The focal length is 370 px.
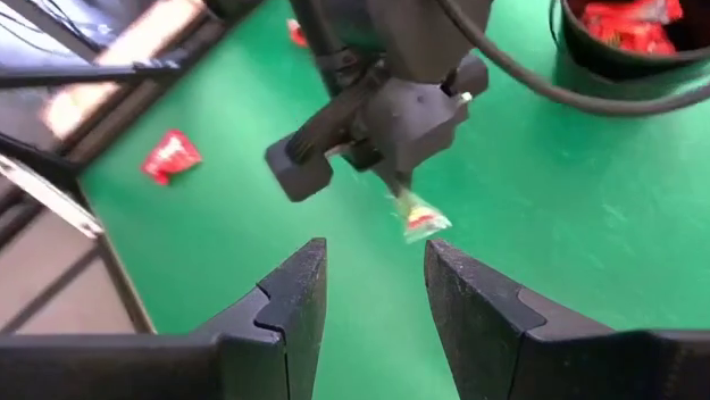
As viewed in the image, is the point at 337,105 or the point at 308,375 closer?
the point at 308,375

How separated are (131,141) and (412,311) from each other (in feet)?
1.607

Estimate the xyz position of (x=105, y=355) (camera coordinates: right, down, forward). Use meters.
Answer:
(-0.024, 0.015, 0.035)

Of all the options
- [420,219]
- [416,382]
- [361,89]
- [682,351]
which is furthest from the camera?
[416,382]

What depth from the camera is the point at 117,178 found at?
54.4 cm

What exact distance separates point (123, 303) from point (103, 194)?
176mm

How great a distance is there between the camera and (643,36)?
0.324m

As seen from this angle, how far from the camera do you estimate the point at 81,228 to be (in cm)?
51.3

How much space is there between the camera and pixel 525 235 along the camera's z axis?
36.5cm

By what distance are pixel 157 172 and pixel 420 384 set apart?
1.390 feet

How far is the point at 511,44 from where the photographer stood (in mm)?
432

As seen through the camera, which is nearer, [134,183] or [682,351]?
[682,351]

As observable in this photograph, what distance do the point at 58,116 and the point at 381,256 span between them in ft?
2.052

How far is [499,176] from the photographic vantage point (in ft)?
1.278

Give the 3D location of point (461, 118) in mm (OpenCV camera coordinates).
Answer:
(67, -51, 234)

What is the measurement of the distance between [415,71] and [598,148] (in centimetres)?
28.8

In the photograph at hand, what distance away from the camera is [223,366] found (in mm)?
37

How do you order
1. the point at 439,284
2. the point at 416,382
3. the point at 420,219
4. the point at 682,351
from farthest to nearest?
the point at 416,382 > the point at 420,219 > the point at 439,284 > the point at 682,351

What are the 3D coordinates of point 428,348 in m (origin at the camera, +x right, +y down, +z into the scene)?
(0.071, 0.143, 0.357)

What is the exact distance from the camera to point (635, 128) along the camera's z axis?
36.7 cm

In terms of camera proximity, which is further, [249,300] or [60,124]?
[60,124]

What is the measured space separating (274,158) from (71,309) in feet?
1.415

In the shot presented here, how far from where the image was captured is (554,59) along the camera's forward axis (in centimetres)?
40.7
